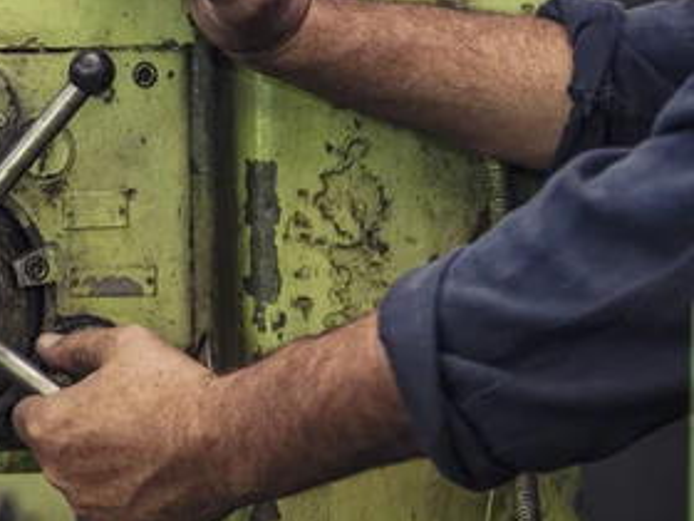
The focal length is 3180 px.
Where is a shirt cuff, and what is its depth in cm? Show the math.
Location: (430, 378)
Edges: (402, 279), (467, 487)
Size in the image = sqrt((467 - 402)^2 + (487 - 279)^2) = 218 px
True size: about 11.5 cm
Distance = focal length * true size / size in the image = 3180 * 11.5 / 218 = 167.8 cm
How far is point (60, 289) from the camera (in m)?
1.89
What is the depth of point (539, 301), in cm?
165.5
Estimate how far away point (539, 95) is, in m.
1.98
